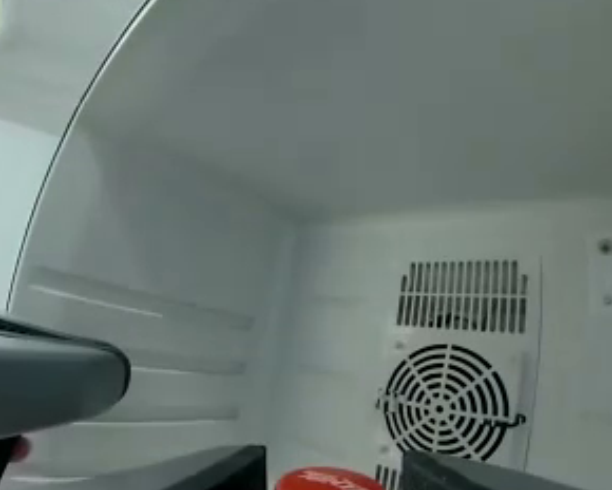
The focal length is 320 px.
- I need the depth offset of point (93, 303) relative to point (524, 64), please. (Unit: mm) Answer in a sentence.
- The extra depth of point (93, 303) over point (524, 64) is 97 millimeters.
- I need the depth offset of point (307, 355) relative to point (178, 159), please. (Unit: mm) Answer in a sentence.
- The extra depth of point (307, 355) over point (178, 159) is 35 millimeters.
- I need the depth offset of point (184, 387) relative to point (440, 83), please. (Unit: mm) Answer in a sentence.
- The extra depth of point (184, 387) over point (440, 83) is 111 millimeters.
- Estimate the real-world distance between point (93, 303) and point (178, 159). (Unit: mm) Answer in a sentence.
- A string stretched from point (93, 303) to point (178, 159) would measure 113 millimeters.
- Point (220, 410) — depth in mm? Answer in a sentence.
- Along the camera's viewing axis, point (220, 410) is 246 millimeters out.
- Distance between point (440, 83) and point (524, 64) please
(Unit: mm) Answer in a sentence.
- The segment joining point (440, 83) and point (524, 64) has a length of 33 millimeters.
